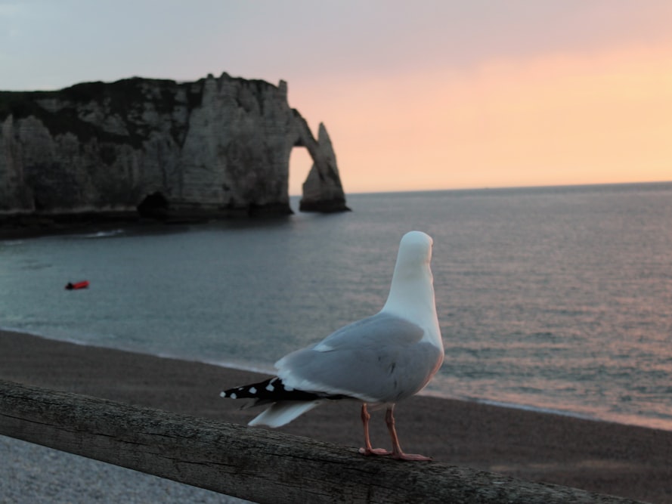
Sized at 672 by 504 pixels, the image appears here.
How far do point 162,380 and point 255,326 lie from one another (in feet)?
24.2

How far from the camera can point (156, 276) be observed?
102ft

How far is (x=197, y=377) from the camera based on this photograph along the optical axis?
12055 millimetres

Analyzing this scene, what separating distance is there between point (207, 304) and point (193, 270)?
1086cm

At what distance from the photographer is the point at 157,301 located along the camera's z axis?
2390 cm

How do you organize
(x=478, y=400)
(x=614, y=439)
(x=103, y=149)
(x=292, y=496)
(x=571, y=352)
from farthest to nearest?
(x=103, y=149) → (x=571, y=352) → (x=478, y=400) → (x=614, y=439) → (x=292, y=496)

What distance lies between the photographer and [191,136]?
63505 millimetres

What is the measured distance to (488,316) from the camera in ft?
65.3

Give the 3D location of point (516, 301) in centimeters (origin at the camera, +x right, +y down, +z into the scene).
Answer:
(649, 179, 2288)

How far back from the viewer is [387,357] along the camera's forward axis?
1919 millimetres

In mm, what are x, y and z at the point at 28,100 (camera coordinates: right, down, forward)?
(-29699, -14593, 61860)

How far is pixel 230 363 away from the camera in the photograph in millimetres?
14185

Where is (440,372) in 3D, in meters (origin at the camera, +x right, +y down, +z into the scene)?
(2.20, 2.55, 13.45)

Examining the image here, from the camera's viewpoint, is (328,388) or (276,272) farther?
(276,272)

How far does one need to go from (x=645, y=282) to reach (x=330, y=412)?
22.9m

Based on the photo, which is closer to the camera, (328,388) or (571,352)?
(328,388)

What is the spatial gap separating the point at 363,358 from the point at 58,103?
224ft

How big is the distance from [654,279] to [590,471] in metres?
23.5

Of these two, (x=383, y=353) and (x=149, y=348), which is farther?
(x=149, y=348)

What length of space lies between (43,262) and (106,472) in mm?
34422

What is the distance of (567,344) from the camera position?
1604cm

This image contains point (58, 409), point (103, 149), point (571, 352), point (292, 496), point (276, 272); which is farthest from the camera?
point (103, 149)

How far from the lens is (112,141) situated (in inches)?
2475
